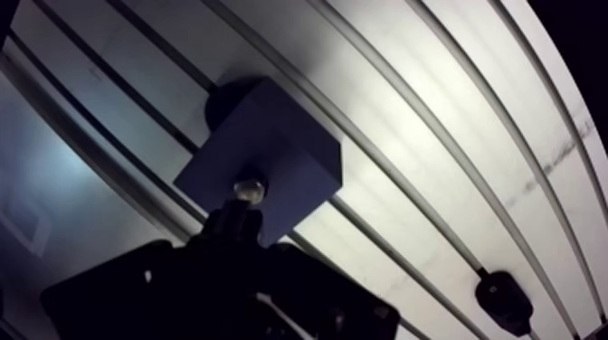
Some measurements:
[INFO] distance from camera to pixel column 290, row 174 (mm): 197
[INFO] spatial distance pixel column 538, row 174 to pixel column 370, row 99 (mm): 173
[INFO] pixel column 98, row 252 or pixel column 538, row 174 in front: pixel column 538, row 174
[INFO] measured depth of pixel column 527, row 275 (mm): 299
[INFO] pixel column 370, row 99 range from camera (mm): 243
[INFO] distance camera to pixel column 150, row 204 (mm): 301
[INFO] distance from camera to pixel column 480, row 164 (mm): 254
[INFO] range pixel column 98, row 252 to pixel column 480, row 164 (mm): 383
